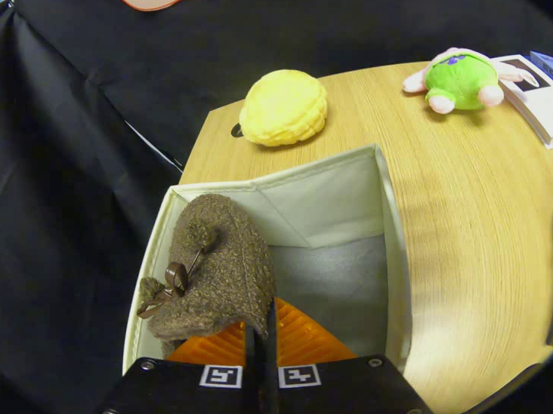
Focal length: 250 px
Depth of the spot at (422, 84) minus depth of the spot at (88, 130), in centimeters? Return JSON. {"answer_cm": -23.2}
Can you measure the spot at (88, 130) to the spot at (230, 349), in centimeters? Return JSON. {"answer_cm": 80.4}
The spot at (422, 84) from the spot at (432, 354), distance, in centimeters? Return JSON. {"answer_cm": 46.4}
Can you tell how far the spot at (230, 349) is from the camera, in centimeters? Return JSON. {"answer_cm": 8.7}
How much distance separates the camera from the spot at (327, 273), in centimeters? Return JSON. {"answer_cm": 27.0}
